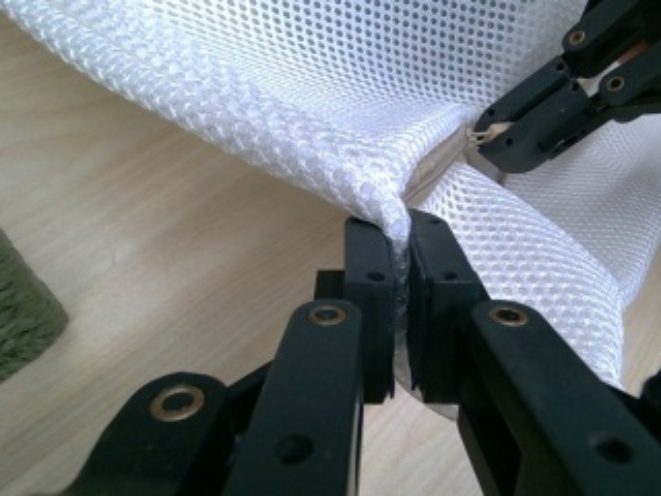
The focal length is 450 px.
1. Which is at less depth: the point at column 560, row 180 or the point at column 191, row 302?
the point at column 191, row 302
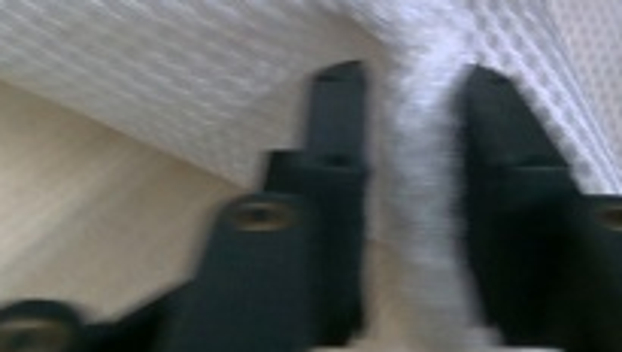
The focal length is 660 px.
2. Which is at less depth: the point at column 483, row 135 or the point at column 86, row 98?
the point at column 483, row 135
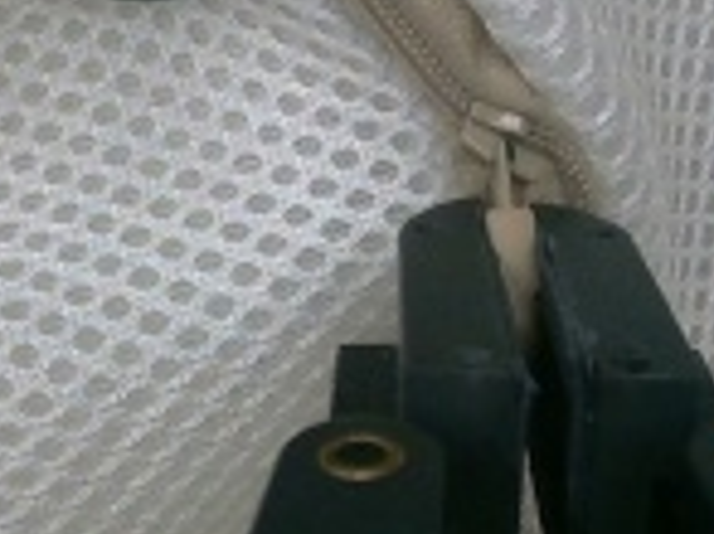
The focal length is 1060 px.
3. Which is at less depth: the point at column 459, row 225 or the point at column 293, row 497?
the point at column 293, row 497
